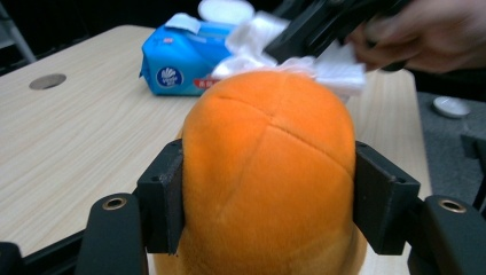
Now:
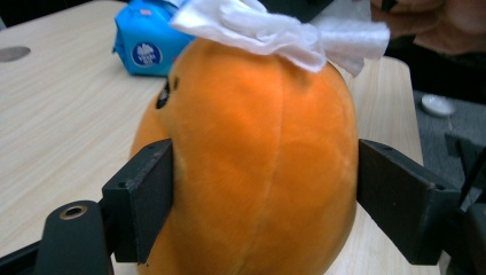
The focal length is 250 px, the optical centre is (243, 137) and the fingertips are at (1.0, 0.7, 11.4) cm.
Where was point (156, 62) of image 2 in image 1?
[178, 83]
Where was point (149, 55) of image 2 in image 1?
[172, 77]
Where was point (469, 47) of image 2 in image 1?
[455, 64]
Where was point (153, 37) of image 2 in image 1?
[175, 62]
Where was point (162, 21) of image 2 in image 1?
[183, 47]
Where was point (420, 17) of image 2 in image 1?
[406, 46]
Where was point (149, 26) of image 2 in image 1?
[172, 53]
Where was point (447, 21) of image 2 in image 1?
[428, 47]
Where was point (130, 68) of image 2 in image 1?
[154, 89]
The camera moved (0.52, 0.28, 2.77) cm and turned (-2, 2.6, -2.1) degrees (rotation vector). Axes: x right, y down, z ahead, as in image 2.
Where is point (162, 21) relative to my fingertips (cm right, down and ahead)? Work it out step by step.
Same point in image 1: (183, 47)
Lens distortion: small
With the camera's turn undone = (183, 47) rotated by (2, -2.6, 2.1) degrees = (174, 33)
Parallax in x = 174 - 162 = 12 px
Pixels from centre = 174 - 243 = -69 px
Depth = (focal length * move right - pixels from centre * move ahead) / parallax = (250 * 0.52 - (-69) * 2.77) / 12 = (130 - (-191.13)) / 12 = 321.13 / 12 = 26.8 cm
Right of the camera ≈ -8.7 cm
Down from the camera ≈ -12.6 cm
Offset = (right, down, depth) - fingertips = (-8.7, -12.6, 26.8) - (1.0, 0.7, 11.4) = (-9.7, -13.3, 15.4) cm
If I closed now, would that point be between the fingertips? no
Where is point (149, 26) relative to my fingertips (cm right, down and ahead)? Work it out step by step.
Same point in image 1: (172, 53)
Lens distortion: small
With the camera's turn undone = (172, 53) rotated by (2, -2.6, 2.1) degrees = (162, 39)
Parallax in x = 162 - 149 = 13 px
Pixels from centre = 162 - 243 = -81 px
Depth = (focal length * move right - pixels from centre * move ahead) / parallax = (250 * 0.52 - (-81) * 2.77) / 13 = (130 - (-224.37)) / 13 = 354.37 / 13 = 27.3 cm
Right of the camera = (x - centre x) * depth / focal length = (149 - 243) * 27.3 / 250 = -10.3 cm
Down from the camera = (y - centre y) * depth / focal length = (26 - 137) * 27.3 / 250 = -12.1 cm
Offset = (right, down, depth) - fingertips = (-10.3, -12.1, 27.3) - (1.0, 0.7, 11.4) = (-11.3, -12.8, 15.9) cm
If I closed now, would that point be between the fingertips? no
